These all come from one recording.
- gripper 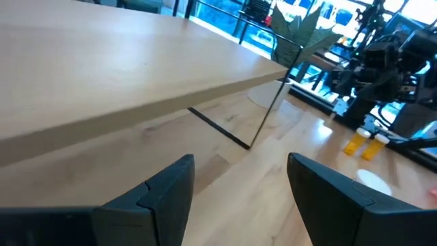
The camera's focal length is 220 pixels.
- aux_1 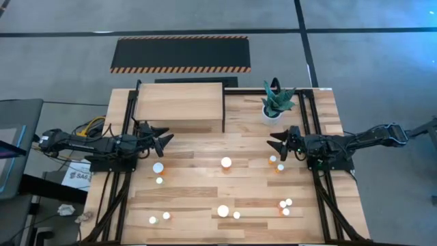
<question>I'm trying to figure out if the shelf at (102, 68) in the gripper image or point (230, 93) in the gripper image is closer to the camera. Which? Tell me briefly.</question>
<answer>Going with the shelf at (102, 68) in the gripper image.</answer>
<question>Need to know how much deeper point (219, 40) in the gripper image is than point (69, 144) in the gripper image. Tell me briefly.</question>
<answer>About 8.9 inches further away.</answer>
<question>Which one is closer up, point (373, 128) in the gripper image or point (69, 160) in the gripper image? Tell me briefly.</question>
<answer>It's point (69, 160) in the gripper image.</answer>
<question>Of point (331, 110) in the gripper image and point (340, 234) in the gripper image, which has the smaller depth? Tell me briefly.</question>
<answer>Point (340, 234) in the gripper image is nearer the lens.</answer>
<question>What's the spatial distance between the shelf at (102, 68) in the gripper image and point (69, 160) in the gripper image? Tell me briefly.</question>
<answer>About 6.8 inches apart.</answer>
